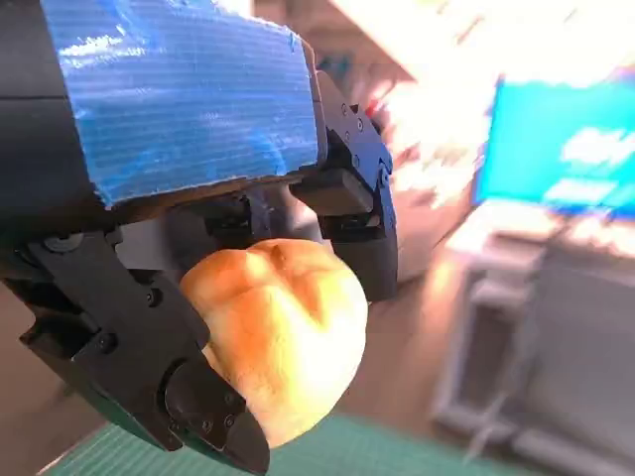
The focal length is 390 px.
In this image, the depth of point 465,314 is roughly 125.3 cm.
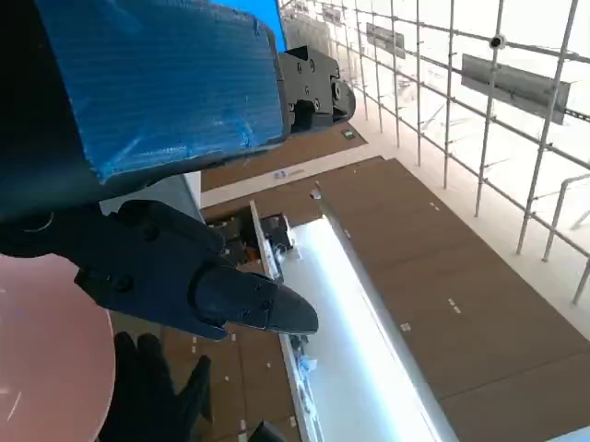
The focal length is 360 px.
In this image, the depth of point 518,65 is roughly 271.1 cm.
